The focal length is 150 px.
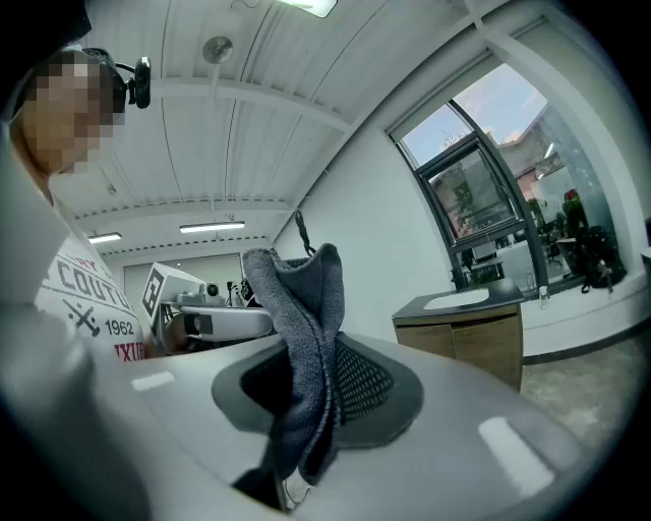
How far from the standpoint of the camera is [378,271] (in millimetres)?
1718

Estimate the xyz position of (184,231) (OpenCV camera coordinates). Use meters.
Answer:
(-2.451, -0.445, 2.204)

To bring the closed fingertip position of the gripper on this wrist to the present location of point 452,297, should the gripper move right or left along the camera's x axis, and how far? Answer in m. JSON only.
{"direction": "right", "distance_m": 0.976}

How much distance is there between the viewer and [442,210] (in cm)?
130.2

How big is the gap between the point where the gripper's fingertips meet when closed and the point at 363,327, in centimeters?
219.0

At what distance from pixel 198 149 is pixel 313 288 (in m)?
2.406

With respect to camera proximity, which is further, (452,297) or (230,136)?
(230,136)

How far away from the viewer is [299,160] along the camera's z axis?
84.16 inches

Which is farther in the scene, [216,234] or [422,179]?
[216,234]

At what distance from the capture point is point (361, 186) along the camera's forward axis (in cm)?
178.9

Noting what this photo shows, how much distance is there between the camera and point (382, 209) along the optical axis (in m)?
1.583

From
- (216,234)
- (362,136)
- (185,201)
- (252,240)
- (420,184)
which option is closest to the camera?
(420,184)

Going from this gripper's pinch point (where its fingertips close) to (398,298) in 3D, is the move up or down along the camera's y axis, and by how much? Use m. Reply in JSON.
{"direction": "down", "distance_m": 0.405}

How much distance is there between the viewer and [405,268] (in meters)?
1.439

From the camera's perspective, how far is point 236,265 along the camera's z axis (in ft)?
13.897

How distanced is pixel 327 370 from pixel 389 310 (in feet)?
5.975

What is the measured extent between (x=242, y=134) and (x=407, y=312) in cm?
248.1

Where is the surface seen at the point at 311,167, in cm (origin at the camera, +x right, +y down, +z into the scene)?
(-15.6, -145.6, 231.0)

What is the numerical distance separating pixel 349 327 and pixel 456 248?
1.795m

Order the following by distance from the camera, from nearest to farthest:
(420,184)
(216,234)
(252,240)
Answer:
1. (420,184)
2. (216,234)
3. (252,240)

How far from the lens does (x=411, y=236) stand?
4.442 ft

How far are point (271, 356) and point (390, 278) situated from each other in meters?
1.728

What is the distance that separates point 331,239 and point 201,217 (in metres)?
2.626

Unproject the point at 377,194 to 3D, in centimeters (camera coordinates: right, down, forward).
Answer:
(63.8, -69.3, 160.9)

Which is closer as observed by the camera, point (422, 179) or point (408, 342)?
point (408, 342)

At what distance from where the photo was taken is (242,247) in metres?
4.354

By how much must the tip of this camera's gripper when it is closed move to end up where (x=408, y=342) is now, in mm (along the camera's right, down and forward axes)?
(623, 557, 813)
